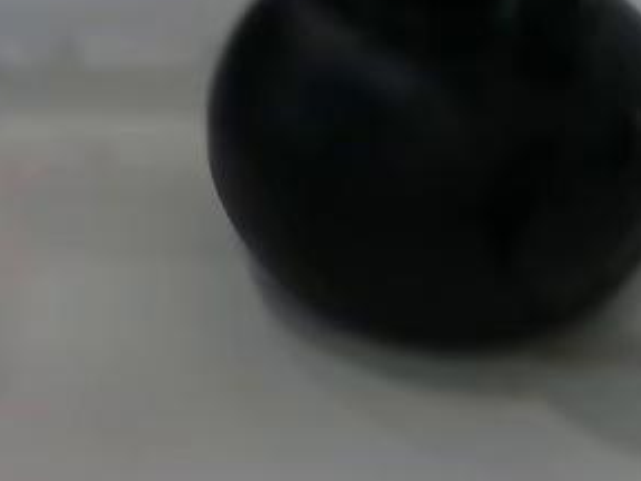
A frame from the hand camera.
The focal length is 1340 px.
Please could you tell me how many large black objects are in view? There is one large black object in view.
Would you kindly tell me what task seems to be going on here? The camera seems to be close to a dark rounded object, perhaps to pick it up or inspect it, though the exact task isn't clear.
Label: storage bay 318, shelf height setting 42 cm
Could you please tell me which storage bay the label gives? The label gives storage bay 318.
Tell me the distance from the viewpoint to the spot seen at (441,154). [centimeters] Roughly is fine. Looks like 32 cm.
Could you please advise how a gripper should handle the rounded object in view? Approach it slowly and grip it gently but evenly, since its curved sides could slip.
